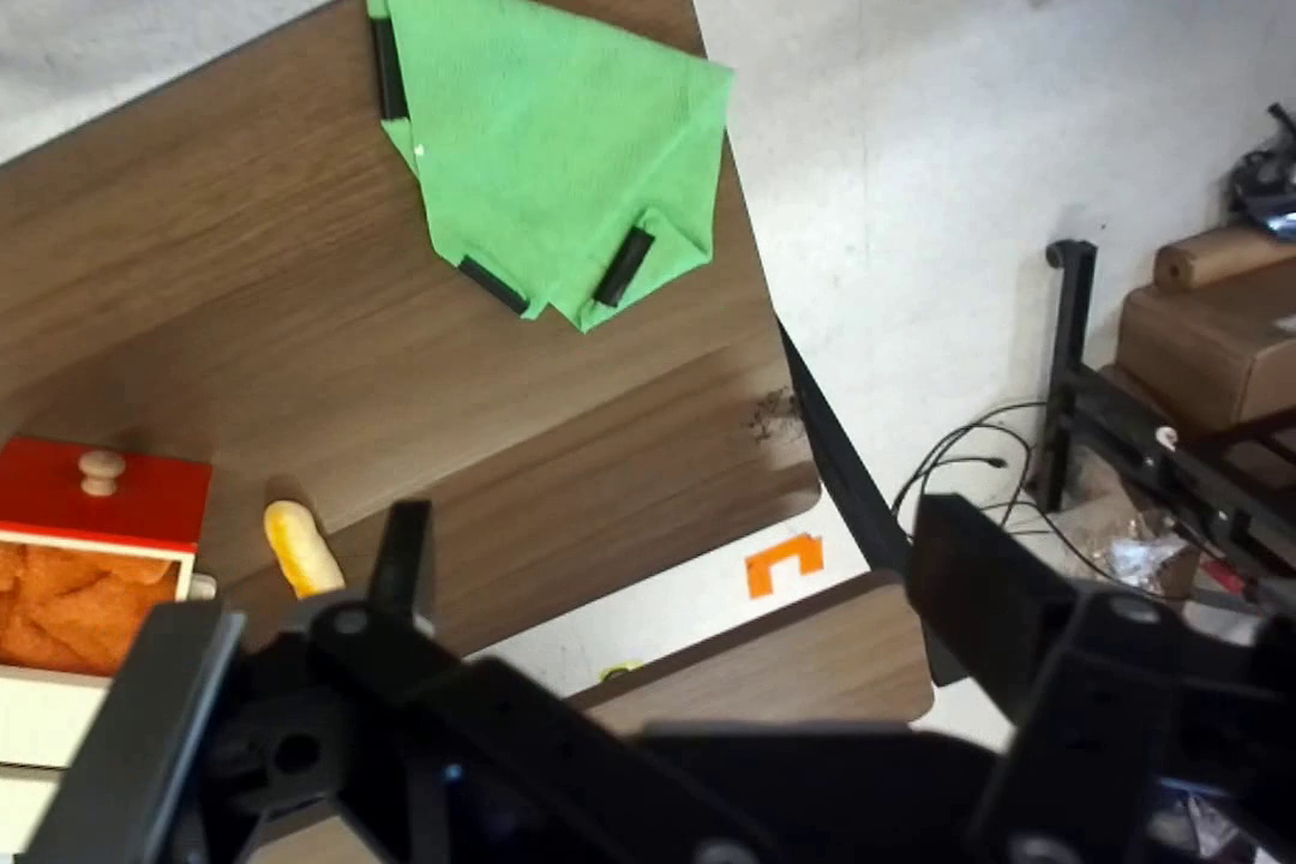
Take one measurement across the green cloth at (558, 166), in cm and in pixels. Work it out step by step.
True size ~ 17.3 cm
Endpoints: (398, 148), (716, 184)
Size in pixels = sqrt((716 - 398)**2 + (184 - 148)**2) = 320 px
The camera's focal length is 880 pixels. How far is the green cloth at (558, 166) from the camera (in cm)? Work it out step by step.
Distance from the camera = focal length * true size / size in pixels = 880 * 17.3 / 320 = 47.6 cm
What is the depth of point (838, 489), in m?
0.66
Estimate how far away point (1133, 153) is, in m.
1.38
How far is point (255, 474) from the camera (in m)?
0.56
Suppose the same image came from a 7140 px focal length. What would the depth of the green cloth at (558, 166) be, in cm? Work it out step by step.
Distance from the camera = focal length * true size / size in pixels = 7140 * 17.3 / 320 = 386.0 cm
